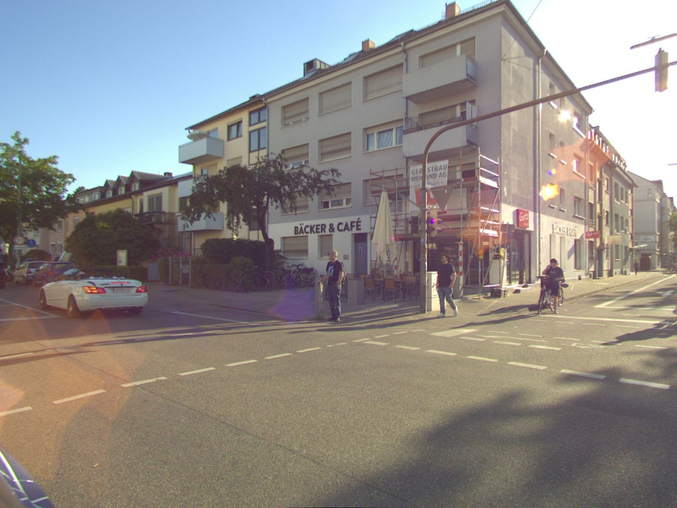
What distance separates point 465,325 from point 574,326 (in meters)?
2.49

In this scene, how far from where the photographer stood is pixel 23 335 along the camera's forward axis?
8.00 meters

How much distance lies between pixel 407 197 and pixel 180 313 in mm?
11652

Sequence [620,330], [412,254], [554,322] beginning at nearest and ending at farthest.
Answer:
[620,330], [554,322], [412,254]

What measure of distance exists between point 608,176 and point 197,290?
121ft

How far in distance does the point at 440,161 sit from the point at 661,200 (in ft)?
266

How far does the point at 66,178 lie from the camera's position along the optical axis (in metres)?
32.3

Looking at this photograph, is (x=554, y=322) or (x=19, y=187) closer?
(x=554, y=322)

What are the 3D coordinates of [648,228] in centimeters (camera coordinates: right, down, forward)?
(5271, -417, 7150)

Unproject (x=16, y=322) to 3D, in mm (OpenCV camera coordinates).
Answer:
(-7386, 1538, 9729)

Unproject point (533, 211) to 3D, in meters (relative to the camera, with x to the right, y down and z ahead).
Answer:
(9.88, -2.09, 21.29)

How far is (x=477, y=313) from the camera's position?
41.4ft

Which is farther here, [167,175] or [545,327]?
[167,175]

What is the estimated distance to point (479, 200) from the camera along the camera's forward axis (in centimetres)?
1622

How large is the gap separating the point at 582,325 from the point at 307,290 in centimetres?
1127

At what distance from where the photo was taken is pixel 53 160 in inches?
1326

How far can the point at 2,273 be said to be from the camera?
22.5 meters

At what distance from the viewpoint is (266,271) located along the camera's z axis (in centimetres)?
2049

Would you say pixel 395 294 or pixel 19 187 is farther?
pixel 19 187

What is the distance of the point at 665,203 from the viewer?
3015 inches

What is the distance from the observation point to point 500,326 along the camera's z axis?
996 centimetres

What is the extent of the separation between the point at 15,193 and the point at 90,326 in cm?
3108

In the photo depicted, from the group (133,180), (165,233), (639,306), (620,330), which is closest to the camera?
(620,330)
